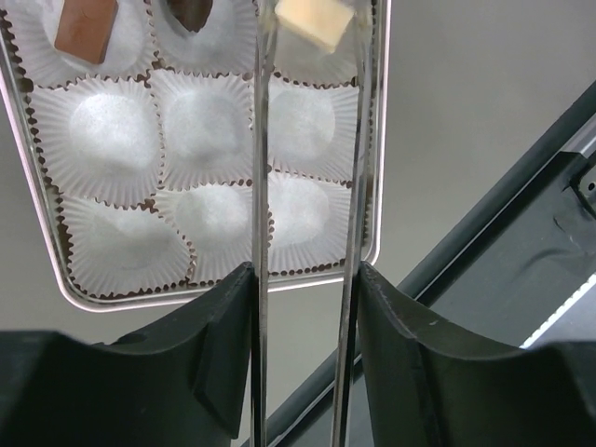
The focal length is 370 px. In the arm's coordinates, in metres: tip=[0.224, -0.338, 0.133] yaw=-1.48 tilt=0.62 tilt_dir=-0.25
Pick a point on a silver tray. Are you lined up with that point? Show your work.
Silver tray: pixel (48, 219)
Where the gripper would land if lowered straight down: (273, 213)
Gap right in the image: about -0.120 m
Gap up in the image: about 0.012 m
Image right, in the arm's axes = (cos(yaw), sin(yaw)) = (cos(-1.48), sin(-1.48)) = (0.091, -0.996)
Image up, in the arm's axes = (-sin(yaw), cos(yaw)) = (0.996, 0.091)
Move = gap right * image right + gap up * image up = -0.120 * (0.091, -0.996) + 0.012 * (0.996, 0.091) = (0.001, 0.121) m
New position = tip + move = (0.224, -0.338) + (0.001, 0.121) = (0.225, -0.217) m
Distance to move = sqrt(0.001^2 + 0.121^2) = 0.121 m
Lined up (within 0.02 m)? 0.121 >= 0.02, so no
